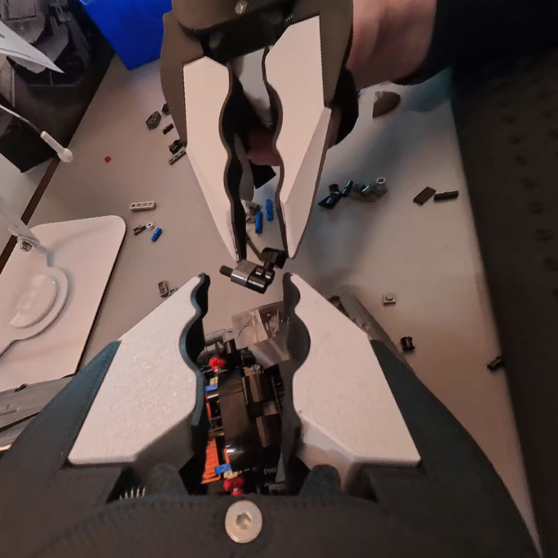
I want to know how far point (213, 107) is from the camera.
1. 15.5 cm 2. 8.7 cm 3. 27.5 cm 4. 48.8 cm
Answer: 1. 15.5 cm
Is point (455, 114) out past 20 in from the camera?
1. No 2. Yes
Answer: 1. No
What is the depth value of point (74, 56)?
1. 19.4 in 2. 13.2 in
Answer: 1. 19.4 in
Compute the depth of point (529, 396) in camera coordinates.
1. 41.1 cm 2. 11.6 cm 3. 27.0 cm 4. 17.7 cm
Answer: 4. 17.7 cm
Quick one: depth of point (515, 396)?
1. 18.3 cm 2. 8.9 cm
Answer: 1. 18.3 cm
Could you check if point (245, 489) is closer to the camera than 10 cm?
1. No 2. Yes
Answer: 1. No
